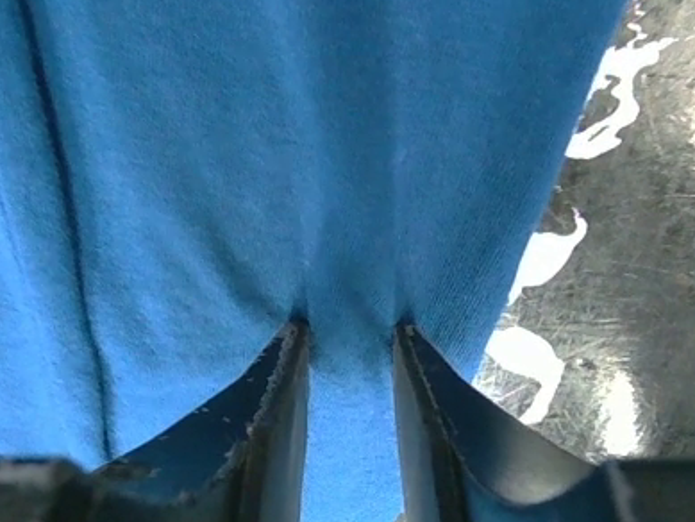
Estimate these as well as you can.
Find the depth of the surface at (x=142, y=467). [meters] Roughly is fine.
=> 0.08
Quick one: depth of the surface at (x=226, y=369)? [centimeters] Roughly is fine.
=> 16
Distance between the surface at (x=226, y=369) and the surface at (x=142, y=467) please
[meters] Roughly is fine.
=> 0.08
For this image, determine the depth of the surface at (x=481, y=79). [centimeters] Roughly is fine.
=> 11
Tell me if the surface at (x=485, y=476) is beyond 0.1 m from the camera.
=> no
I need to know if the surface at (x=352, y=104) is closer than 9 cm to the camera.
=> no
